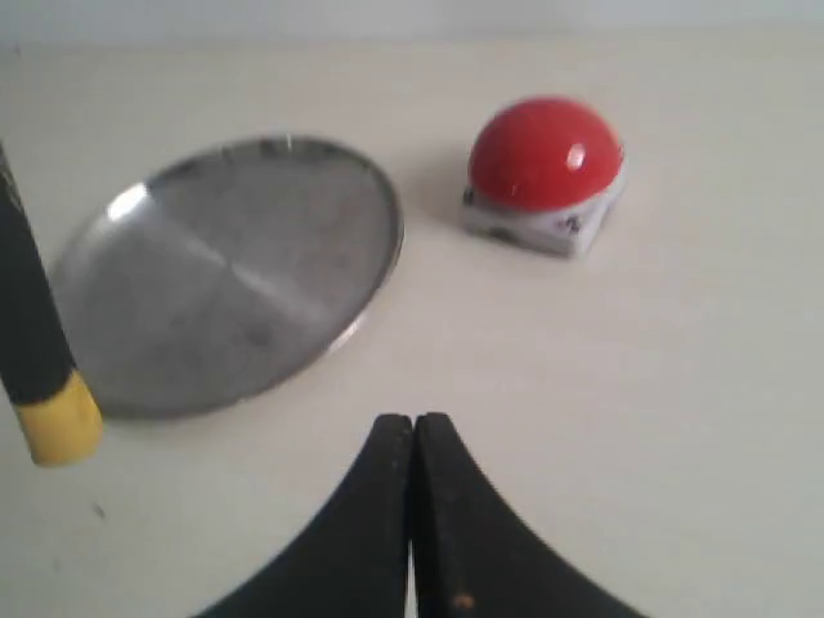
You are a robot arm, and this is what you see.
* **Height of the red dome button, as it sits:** 0.073 metres.
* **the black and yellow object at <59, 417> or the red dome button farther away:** The red dome button.
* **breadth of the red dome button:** 0.089 metres.
